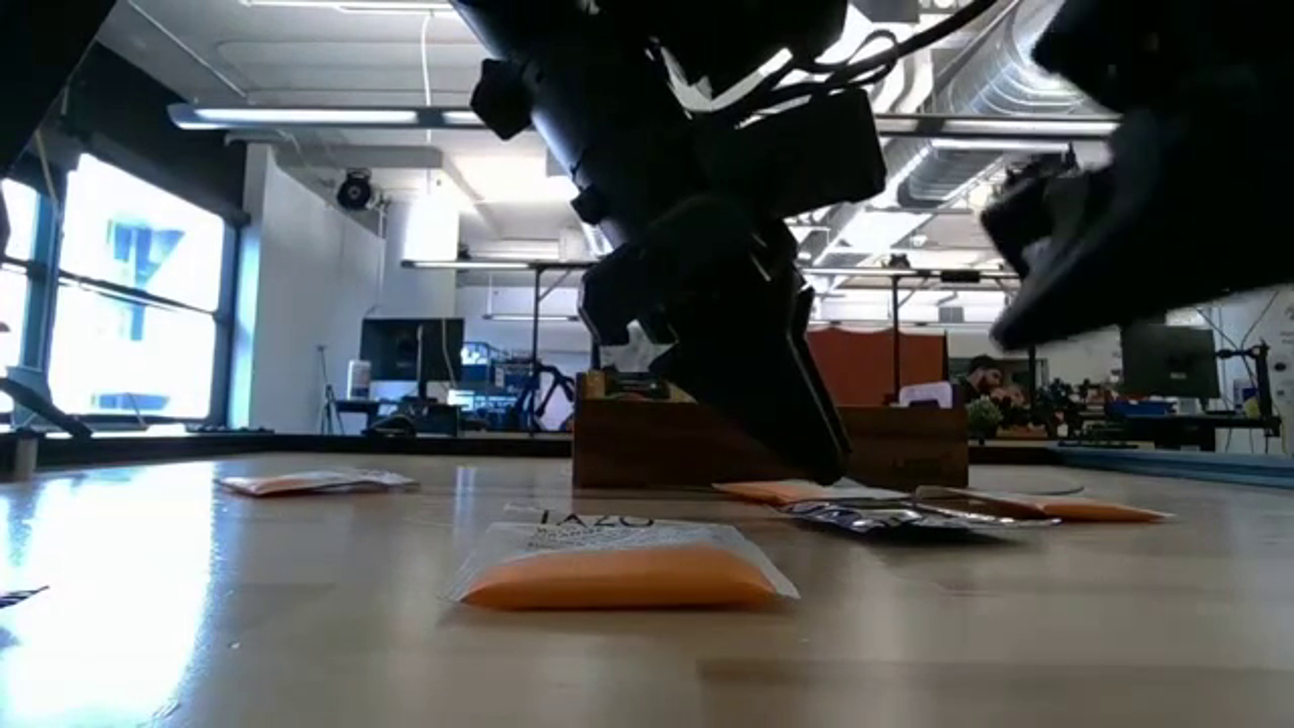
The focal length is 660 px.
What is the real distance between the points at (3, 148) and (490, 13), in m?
0.314
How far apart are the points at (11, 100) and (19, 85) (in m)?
0.009
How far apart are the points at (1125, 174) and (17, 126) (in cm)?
54.3
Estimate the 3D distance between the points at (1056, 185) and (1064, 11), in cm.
6.0
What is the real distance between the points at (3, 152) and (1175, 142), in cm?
55.7
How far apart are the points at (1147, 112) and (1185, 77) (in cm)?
2.1
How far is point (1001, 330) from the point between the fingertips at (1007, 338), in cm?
0.5
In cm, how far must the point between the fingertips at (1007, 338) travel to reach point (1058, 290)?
2.1
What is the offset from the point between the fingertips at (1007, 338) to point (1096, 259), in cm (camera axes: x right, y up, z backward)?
2.2, 2.5, 1.1
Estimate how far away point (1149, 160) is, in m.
0.204
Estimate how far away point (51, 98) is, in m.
0.380
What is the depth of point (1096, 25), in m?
0.222
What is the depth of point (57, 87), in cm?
38.0
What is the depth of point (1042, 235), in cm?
30.8
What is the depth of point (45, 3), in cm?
35.4
